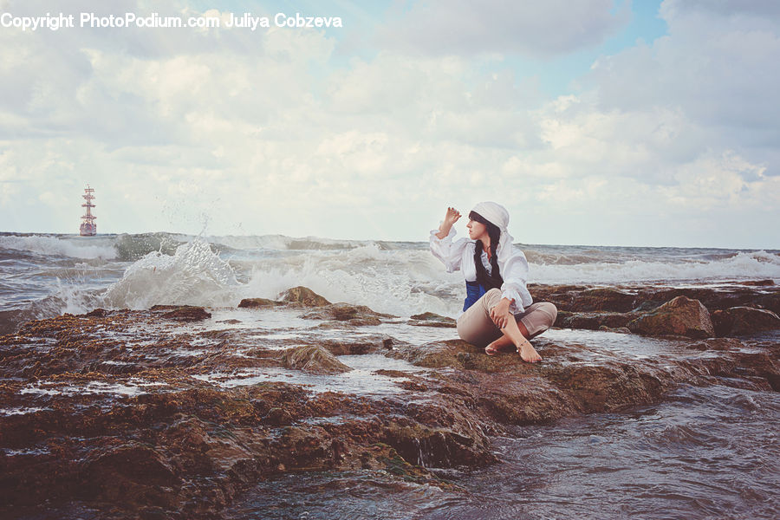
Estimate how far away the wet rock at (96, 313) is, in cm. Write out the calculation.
Edge pixels: (86, 313), (108, 313)
True span ≈ 32.2 cm
Span in the image = 108 - 86 = 22 px
Focal length ≈ 530 px
Distance = focal length × true span / span in the image = 530 × 32.2 / 22 = 775.7 cm
